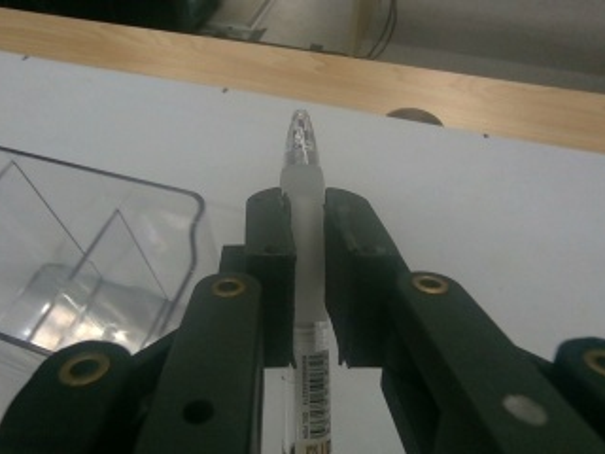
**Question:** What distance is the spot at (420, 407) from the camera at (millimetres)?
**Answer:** 69 mm

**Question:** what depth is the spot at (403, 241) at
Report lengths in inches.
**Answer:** 9.9 in

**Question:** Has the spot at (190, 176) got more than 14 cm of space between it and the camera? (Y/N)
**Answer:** Y

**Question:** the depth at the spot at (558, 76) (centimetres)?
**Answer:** 155.4 cm

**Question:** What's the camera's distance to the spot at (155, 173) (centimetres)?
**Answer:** 27.9 cm

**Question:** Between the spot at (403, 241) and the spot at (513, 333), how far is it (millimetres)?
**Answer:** 74 mm

